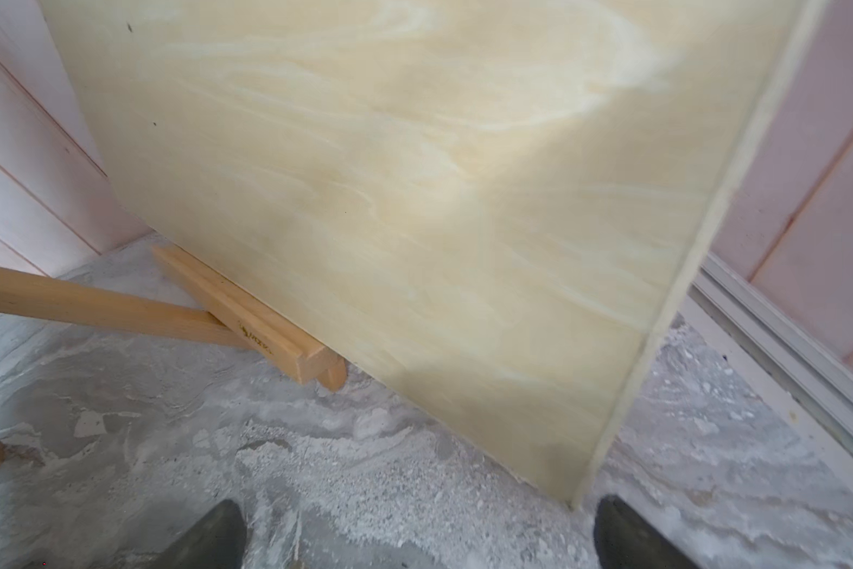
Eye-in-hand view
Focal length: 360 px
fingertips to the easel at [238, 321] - 18 cm
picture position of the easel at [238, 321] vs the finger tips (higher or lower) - higher
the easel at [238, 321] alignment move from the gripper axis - left 12 cm, down 2 cm
